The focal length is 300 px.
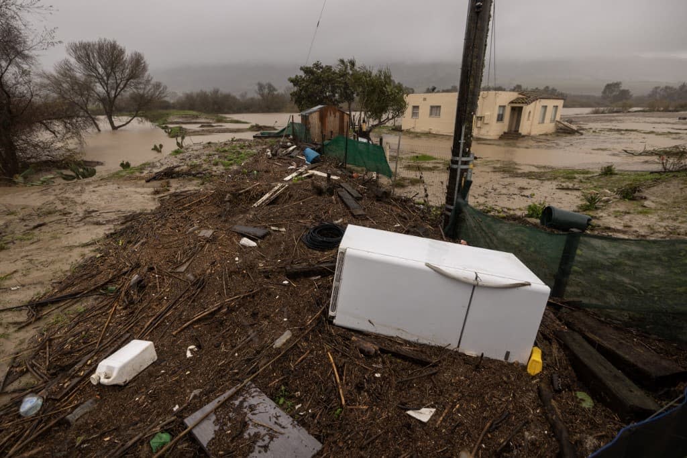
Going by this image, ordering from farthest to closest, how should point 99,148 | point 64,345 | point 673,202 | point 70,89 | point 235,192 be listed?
1. point 70,89
2. point 99,148
3. point 673,202
4. point 235,192
5. point 64,345

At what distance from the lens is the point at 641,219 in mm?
7984

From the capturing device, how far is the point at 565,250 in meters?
3.55

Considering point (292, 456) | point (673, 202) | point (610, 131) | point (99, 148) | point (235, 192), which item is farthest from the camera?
point (610, 131)

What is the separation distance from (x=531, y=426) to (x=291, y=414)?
6.06ft

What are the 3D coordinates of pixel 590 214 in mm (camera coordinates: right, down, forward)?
(6809, -406, 8398)

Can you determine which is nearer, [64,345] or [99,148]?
[64,345]

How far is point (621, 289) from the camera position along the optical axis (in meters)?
3.24

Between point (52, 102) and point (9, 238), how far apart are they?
12945 mm

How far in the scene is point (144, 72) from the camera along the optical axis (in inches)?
1510

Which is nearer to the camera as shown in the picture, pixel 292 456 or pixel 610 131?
pixel 292 456

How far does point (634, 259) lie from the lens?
10.5 feet

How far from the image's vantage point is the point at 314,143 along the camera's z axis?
48.1ft

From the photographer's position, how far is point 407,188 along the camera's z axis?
10.6 m

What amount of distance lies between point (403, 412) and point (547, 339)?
1.81 metres

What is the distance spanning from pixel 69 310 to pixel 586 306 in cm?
650

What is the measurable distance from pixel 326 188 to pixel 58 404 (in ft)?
19.0

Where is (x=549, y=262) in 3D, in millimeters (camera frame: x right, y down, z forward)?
(2548, 416, 3779)

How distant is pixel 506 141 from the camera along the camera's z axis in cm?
2525

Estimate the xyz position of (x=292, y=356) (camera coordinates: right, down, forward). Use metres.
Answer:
(-0.50, 1.24, 2.96)

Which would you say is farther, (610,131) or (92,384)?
(610,131)

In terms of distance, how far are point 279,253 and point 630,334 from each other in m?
4.48

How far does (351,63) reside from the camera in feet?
60.4
